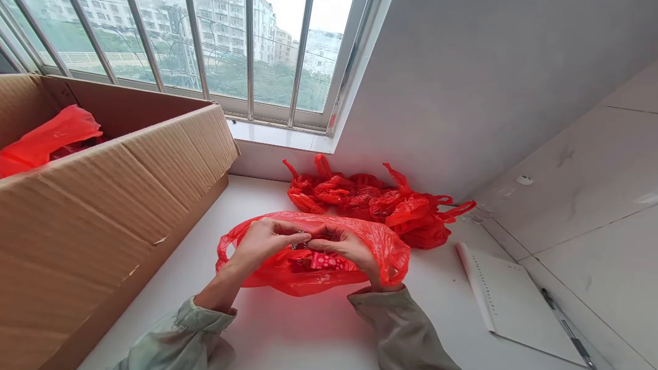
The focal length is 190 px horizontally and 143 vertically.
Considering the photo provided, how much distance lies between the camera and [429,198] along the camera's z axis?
0.540 m

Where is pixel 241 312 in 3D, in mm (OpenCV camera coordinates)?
(-139, 264, 318)

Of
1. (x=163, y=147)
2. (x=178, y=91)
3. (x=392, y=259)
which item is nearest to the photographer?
(x=163, y=147)

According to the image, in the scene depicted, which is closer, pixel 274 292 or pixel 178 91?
pixel 274 292

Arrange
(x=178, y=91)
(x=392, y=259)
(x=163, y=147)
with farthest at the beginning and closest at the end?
(x=178, y=91) > (x=392, y=259) > (x=163, y=147)

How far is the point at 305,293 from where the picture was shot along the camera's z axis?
290 millimetres

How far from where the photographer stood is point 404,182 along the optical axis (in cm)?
48.3

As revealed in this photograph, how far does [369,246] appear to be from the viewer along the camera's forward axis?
28.4 centimetres

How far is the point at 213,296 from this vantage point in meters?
0.216

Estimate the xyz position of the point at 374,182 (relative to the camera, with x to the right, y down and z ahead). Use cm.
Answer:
(13.4, -1.0, 57.9)

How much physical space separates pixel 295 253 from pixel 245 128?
53.1 centimetres

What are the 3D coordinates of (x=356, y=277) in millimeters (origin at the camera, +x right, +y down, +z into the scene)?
(42, 189, 315)

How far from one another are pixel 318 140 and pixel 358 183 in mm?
219

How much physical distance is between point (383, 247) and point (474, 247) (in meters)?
0.547

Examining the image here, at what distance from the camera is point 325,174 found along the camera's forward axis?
544mm

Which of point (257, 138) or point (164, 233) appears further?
point (257, 138)

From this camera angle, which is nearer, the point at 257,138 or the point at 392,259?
the point at 392,259

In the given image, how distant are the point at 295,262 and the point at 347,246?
14.9 centimetres

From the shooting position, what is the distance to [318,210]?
1.633 feet

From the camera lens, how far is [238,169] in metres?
0.597

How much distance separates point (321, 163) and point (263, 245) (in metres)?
0.337

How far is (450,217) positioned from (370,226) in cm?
22.5

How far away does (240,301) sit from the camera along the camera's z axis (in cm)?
32.1
